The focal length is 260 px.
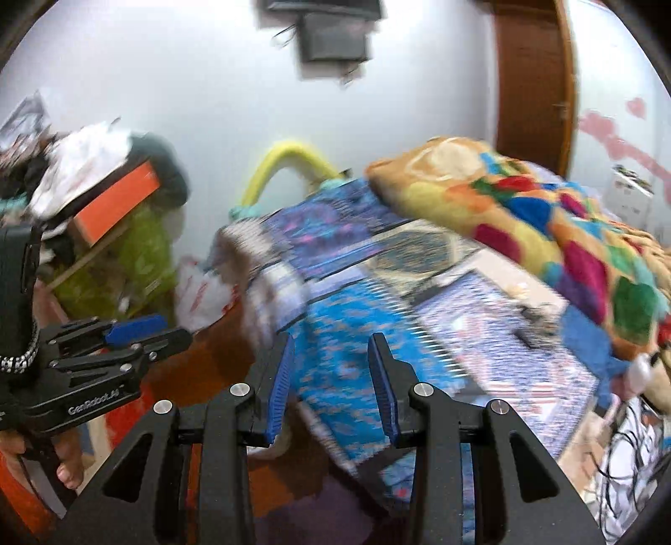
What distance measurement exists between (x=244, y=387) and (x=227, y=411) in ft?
0.039

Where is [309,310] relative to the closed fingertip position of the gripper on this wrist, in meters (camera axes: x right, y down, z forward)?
(-0.031, 0.016, 0.289)

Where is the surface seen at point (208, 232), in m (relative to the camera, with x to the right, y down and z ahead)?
(-0.581, -0.220, 1.161)

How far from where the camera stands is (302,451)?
61.8 cm

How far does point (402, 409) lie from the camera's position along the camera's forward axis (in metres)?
0.071

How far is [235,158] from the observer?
3.465 ft

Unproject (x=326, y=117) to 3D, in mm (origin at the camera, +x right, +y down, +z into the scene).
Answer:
(-8, -854, 1192)

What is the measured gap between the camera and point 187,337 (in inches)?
6.48

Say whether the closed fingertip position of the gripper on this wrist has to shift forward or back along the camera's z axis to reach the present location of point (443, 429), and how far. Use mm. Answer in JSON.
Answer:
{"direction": "back", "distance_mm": 71}

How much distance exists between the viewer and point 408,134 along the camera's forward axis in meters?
1.562

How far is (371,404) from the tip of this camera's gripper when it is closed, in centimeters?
25.5

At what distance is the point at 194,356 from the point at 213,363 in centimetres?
10.0

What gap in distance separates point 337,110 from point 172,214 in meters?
1.006

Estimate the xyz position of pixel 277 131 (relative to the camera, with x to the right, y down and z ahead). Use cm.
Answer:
(-24.1, -70.9, 110.0)

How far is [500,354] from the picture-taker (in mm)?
294

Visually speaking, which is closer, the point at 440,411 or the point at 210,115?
the point at 440,411

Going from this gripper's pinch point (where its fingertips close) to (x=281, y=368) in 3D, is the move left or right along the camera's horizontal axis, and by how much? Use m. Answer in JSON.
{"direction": "left", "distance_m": 0.019}

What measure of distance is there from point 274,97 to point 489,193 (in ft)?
3.330

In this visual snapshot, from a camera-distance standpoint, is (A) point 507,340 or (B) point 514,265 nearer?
(A) point 507,340

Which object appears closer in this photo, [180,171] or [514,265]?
[514,265]

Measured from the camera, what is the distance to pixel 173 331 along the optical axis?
15.4 centimetres

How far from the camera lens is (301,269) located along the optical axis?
18.32 inches

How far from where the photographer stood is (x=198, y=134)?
897 mm

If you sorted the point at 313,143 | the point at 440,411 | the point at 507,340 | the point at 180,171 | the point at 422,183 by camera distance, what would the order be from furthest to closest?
1. the point at 313,143
2. the point at 180,171
3. the point at 422,183
4. the point at 507,340
5. the point at 440,411

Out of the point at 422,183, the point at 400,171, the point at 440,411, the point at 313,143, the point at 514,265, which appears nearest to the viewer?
the point at 440,411

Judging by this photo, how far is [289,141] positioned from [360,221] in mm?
862

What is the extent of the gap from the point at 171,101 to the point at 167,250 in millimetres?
645
